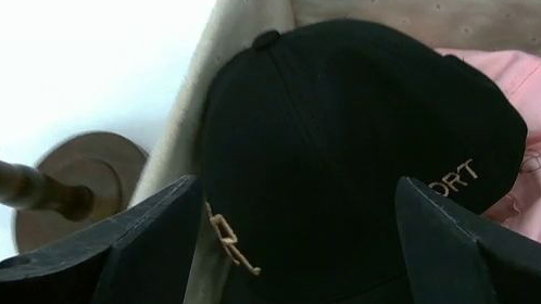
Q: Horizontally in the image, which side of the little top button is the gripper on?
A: Right.
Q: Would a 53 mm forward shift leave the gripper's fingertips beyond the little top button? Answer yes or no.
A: No.
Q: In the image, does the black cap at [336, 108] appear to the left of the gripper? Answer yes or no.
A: No.
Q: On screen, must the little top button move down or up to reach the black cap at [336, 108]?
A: Down.
